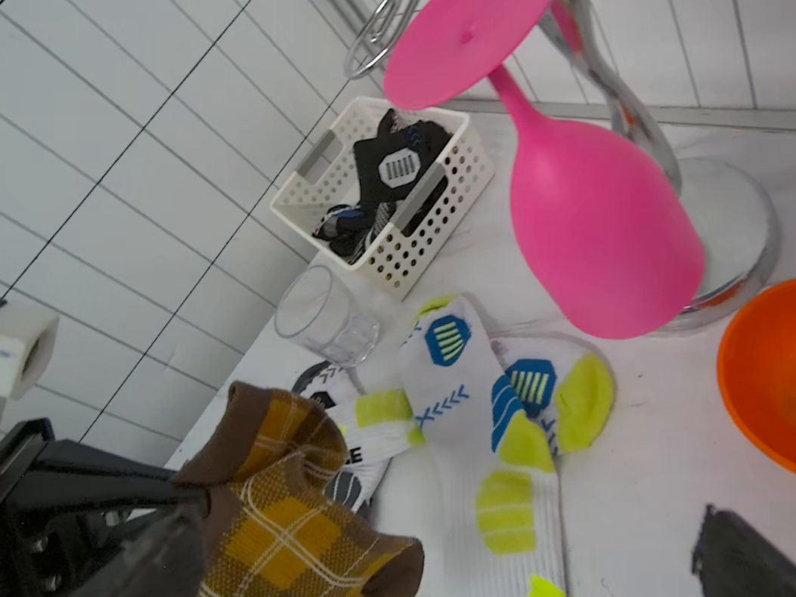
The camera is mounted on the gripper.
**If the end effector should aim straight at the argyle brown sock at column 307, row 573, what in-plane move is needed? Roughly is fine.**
Roughly 74mm left and 172mm down.

